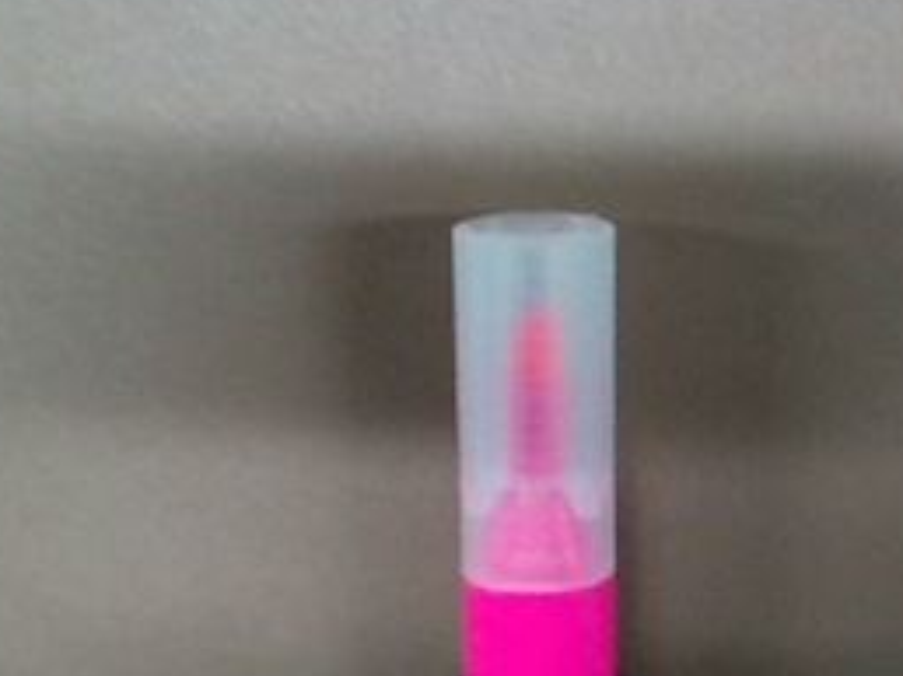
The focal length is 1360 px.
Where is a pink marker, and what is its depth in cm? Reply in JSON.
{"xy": [530, 271], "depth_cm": 12.6}
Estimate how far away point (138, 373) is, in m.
0.14
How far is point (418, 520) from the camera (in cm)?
14.6
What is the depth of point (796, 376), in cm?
14.4
